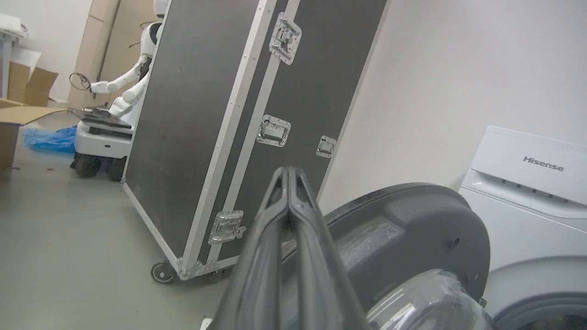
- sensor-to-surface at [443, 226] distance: 0.21 m
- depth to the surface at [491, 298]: 0.39 m
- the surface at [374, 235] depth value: 0.18 m
